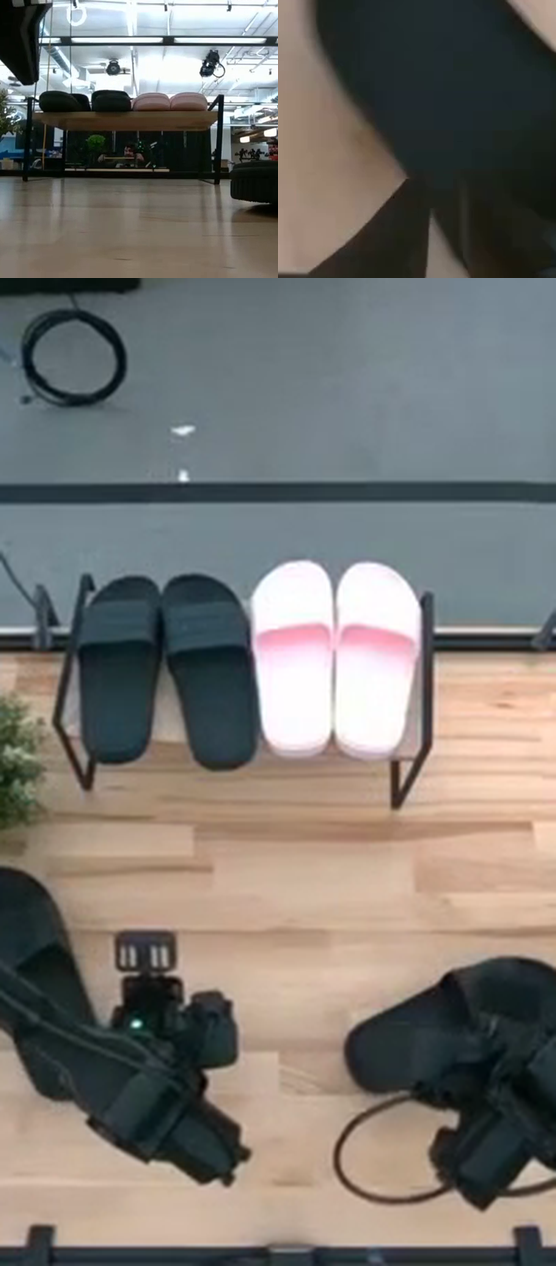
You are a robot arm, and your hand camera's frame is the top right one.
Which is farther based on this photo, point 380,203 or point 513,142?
point 380,203

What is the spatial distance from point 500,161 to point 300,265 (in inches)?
4.38

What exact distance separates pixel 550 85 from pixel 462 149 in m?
0.05

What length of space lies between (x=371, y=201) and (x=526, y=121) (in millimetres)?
85

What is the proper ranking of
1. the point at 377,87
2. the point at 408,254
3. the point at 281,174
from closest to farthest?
the point at 408,254
the point at 377,87
the point at 281,174

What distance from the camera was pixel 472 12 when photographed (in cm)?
17.9

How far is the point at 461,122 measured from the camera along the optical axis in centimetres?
18.0

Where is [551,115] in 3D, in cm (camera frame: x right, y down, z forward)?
(6.3, -1.1, 18.8)

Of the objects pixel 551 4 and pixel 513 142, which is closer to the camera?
pixel 513 142

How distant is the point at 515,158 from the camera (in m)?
0.18

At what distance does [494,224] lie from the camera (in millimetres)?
77

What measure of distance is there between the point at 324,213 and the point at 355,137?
0.04 meters

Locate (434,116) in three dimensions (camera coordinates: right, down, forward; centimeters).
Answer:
(0.8, -1.0, 17.8)

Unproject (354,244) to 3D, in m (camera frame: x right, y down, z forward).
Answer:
(-0.010, 0.018, 0.068)

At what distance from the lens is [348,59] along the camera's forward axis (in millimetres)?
174

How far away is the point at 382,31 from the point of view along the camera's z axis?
172 mm

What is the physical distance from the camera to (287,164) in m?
0.20

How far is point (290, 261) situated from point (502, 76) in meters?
0.14

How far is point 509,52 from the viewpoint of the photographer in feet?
0.60

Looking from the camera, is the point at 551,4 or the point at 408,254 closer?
the point at 408,254

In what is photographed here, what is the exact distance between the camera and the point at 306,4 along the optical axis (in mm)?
190

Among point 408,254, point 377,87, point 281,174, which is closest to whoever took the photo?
point 408,254

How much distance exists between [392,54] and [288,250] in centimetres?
11.0
